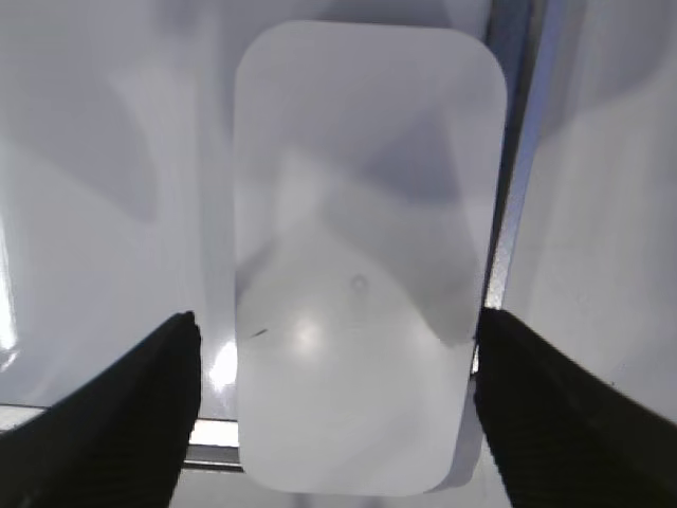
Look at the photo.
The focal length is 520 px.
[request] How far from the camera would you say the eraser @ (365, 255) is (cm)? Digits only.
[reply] 12.3
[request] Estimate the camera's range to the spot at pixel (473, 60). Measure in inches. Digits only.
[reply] 4.6
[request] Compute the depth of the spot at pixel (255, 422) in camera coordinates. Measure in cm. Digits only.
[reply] 14.2
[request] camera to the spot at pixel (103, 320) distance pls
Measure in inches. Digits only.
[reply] 6.7
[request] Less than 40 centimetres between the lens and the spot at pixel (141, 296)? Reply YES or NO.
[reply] YES
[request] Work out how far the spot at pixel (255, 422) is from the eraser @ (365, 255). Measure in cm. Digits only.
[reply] 5.8
